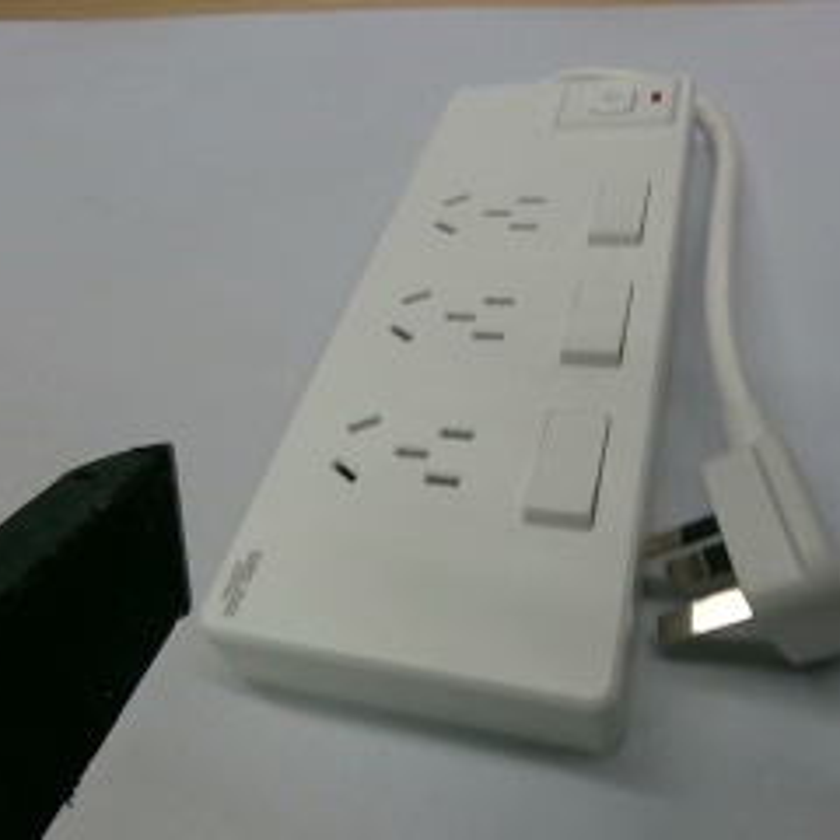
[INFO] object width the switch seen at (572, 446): 0.5 in
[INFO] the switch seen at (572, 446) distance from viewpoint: 6.5 in
